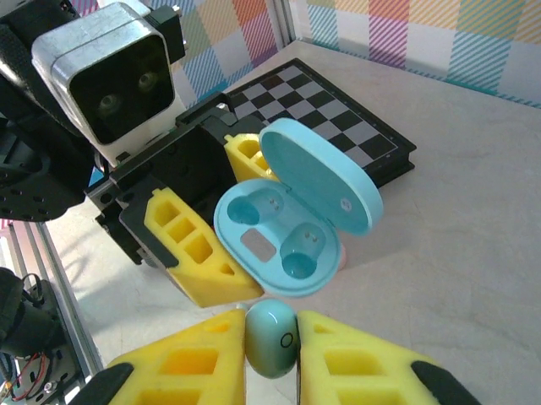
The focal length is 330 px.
The spot at pixel 218,89 and the spot at pixel 68,183: which is further from the camera?
[A] the spot at pixel 68,183
[B] the spot at pixel 218,89
[B]
The spot at pixel 281,371 and the spot at pixel 97,72: which is further from the camera?
[A] the spot at pixel 281,371
[B] the spot at pixel 97,72
[B]
The spot at pixel 91,54 and the spot at pixel 158,314: which is further from the camera?
[A] the spot at pixel 158,314
[B] the spot at pixel 91,54
[A]
How far away from the viewer does the spot at pixel 150,333 sit?
[A] 237 millimeters
[B] 827 millimeters
[C] 443 millimeters
[C]
